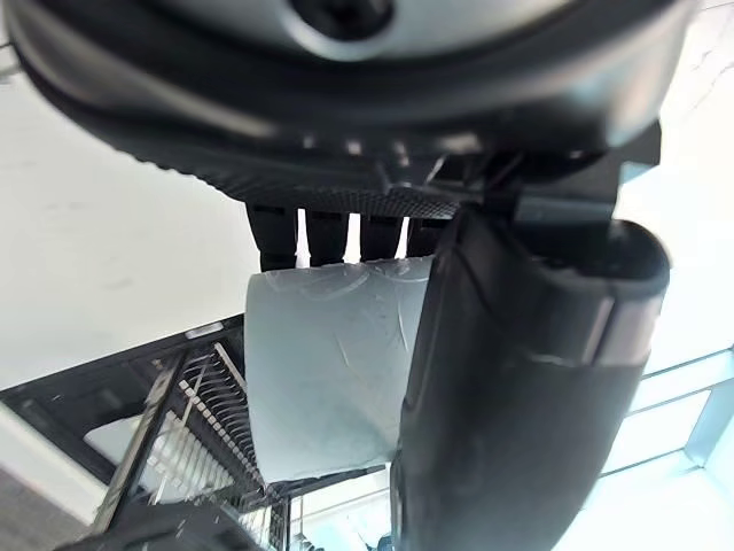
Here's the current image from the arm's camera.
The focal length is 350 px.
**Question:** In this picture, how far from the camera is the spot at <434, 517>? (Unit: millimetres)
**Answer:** approx. 71 mm

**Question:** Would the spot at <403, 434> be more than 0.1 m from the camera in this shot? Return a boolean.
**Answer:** false

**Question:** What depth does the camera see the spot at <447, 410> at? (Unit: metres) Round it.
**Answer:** approx. 0.06 m

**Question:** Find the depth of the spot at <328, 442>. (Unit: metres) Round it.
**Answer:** approx. 0.10 m

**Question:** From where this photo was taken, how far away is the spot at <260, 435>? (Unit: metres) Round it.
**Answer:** approx. 0.10 m

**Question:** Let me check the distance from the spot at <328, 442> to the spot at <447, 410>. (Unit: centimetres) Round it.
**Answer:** approx. 5 cm

